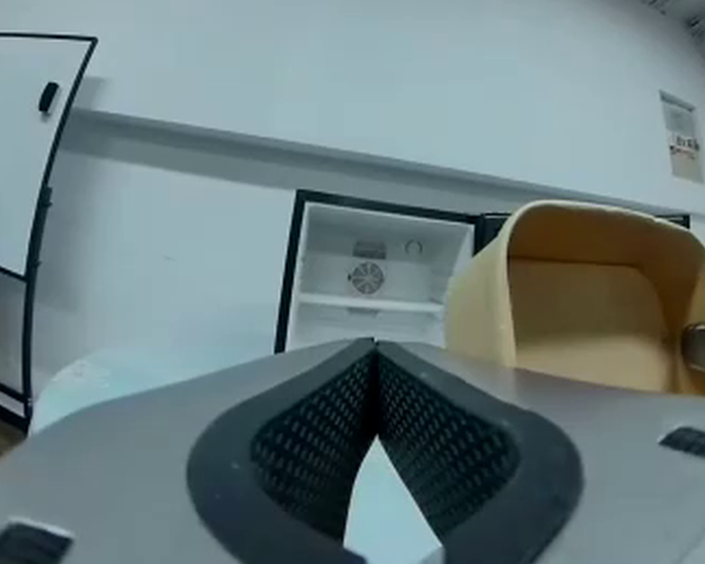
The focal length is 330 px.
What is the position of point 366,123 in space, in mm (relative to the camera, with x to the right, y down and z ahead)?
(47, -572, 1095)

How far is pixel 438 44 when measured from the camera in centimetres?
108.7

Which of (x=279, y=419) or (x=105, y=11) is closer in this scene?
(x=279, y=419)

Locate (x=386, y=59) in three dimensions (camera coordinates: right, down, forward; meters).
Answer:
(0.125, -0.853, 1.069)

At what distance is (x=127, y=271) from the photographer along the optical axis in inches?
47.37

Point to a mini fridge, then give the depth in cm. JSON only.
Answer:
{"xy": [368, 279], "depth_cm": 89.7}

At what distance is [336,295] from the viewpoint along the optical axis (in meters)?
0.891

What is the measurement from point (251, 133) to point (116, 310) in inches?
34.68

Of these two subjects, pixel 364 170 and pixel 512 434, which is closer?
pixel 512 434

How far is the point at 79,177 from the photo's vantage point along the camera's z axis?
1.123 metres

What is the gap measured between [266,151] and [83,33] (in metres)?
0.975

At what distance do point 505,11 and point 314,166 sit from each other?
1.224 metres

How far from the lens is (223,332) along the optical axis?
4.206ft

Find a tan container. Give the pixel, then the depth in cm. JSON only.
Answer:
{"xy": [608, 295], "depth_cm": 15.2}

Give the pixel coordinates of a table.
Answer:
(107, 382)

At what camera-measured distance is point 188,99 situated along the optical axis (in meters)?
1.006

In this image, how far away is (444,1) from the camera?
3.508ft

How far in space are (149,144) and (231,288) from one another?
0.675m

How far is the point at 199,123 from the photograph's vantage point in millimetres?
1025

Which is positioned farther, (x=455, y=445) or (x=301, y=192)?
(x=301, y=192)
